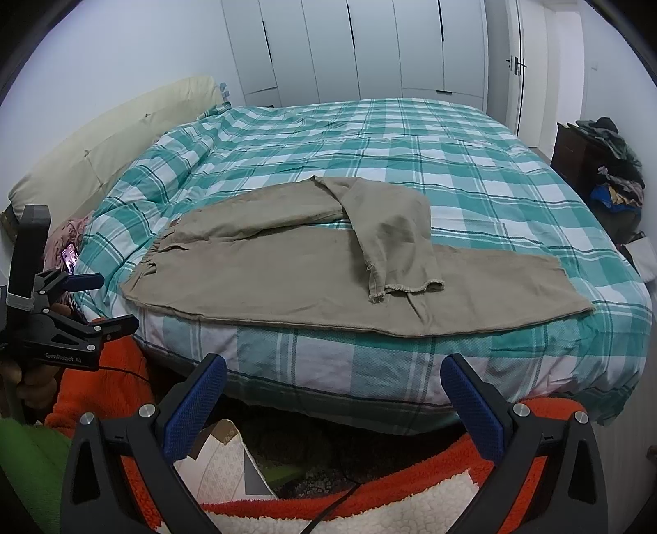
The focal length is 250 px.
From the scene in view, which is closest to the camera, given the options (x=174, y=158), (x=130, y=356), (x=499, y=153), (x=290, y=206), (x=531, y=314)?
(x=531, y=314)

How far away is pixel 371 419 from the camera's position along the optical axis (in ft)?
1.11

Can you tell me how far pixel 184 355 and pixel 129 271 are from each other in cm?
29.7

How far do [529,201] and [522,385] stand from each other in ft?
1.54

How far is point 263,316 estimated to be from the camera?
1.093 ft

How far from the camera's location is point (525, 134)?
1741 mm

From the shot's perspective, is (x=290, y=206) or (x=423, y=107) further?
(x=423, y=107)

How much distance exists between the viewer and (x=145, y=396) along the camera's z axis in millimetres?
327

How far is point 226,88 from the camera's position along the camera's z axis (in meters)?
1.64

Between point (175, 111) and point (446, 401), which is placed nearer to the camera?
point (446, 401)

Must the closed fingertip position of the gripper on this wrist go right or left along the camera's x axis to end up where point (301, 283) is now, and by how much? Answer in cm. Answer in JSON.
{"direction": "left", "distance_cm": 4.8}

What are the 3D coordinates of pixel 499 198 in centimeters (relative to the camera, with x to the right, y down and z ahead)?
(41.0, -20.6, 49.5)

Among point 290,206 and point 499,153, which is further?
point 499,153

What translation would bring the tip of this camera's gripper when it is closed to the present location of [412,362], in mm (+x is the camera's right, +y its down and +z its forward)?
(96, 60, 157)

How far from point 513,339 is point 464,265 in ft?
0.49

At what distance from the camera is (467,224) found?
445 millimetres

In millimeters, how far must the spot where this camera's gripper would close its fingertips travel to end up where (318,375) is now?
206

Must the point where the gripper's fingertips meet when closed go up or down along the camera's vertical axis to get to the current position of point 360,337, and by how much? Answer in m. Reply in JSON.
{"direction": "down", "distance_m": 0.030}

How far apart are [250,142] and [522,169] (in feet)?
3.68

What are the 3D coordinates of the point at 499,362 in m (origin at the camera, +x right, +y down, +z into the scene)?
(0.212, 0.102, 0.258)

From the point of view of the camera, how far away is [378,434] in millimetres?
623

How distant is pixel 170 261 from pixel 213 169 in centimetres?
56.4

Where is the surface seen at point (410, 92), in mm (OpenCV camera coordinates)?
(709, -1707, 1721)

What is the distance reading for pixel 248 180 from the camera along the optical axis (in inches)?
28.16

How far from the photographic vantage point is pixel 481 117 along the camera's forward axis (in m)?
0.99

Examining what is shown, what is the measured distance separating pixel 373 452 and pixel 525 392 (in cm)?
49.8

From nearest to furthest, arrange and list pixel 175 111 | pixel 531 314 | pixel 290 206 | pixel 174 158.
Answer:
pixel 531 314 → pixel 290 206 → pixel 174 158 → pixel 175 111
